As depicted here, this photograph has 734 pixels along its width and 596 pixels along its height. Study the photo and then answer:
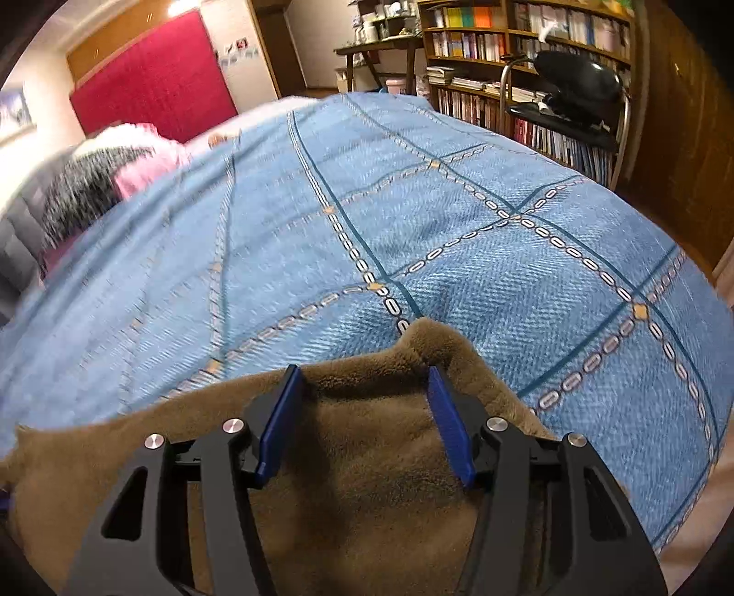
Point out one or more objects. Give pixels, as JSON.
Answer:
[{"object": "black-and-white spotted pillow", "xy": [87, 179]}, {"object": "glowing ceiling lamp", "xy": [176, 6]}]

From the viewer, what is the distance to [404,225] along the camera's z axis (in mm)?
224

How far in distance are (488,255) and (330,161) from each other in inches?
10.36

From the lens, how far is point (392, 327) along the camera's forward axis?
0.152 metres

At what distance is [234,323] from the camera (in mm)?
198

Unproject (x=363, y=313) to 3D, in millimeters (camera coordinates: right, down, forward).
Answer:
(0, 7, 162)

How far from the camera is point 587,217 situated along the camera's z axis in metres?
0.161

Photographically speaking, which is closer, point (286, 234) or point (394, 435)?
point (394, 435)

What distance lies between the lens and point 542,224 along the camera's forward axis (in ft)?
0.573

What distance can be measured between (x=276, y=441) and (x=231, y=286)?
0.606 feet

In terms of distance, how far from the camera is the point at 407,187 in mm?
259

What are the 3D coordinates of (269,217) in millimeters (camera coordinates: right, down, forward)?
(-101, -90, 286)

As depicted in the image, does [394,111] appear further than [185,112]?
No

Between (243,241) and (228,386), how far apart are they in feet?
0.624

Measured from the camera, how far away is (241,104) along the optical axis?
8.379ft

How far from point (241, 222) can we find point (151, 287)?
14.0 centimetres

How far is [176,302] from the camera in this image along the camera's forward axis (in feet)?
0.782
